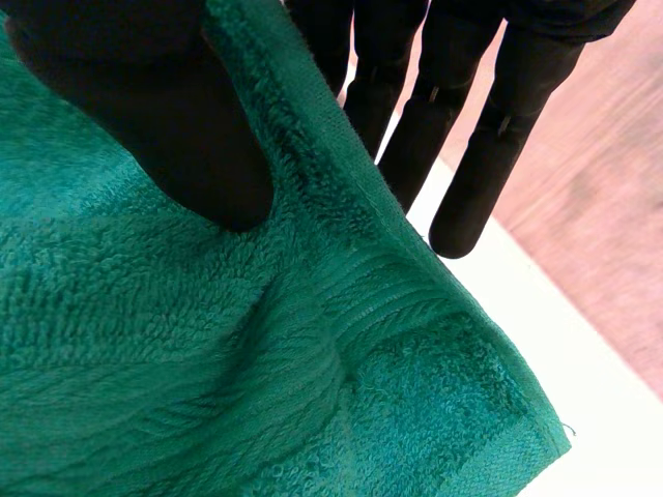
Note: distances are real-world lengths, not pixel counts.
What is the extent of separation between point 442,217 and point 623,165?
471mm

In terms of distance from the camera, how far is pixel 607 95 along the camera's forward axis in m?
0.491

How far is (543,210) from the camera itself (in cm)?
54.1

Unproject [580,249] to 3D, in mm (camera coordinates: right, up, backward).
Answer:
(316, -5, -507)

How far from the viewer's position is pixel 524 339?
1.159ft

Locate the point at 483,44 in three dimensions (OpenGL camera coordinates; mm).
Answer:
(47, 60, -121)

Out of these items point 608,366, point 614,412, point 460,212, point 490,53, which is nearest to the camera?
point 460,212

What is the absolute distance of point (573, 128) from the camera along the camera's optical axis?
0.518m

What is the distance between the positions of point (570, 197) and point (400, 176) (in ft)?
1.538

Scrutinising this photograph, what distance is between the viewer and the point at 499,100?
123 millimetres

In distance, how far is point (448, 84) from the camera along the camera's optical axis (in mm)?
133

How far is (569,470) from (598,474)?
34mm

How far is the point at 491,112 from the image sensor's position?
0.418 ft

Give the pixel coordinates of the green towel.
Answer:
(208, 361)

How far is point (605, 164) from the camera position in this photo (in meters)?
0.490

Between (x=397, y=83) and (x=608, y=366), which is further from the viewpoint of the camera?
(x=608, y=366)

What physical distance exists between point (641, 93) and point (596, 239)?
6.86 inches

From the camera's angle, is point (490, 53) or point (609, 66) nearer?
point (609, 66)
